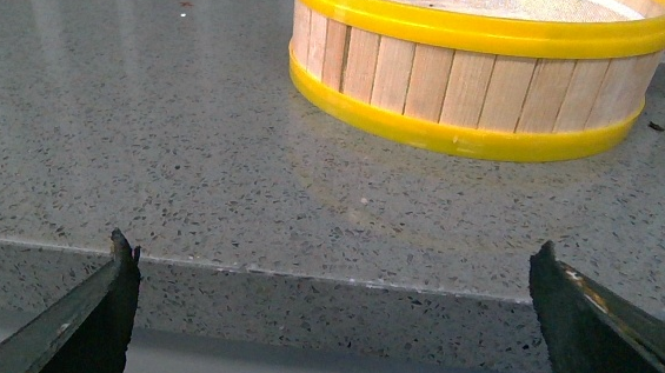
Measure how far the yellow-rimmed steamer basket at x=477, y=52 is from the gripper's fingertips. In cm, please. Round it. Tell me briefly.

From the end effector fingertips to the yellow-rimmed steamer basket at x=477, y=52 it is 15 cm.

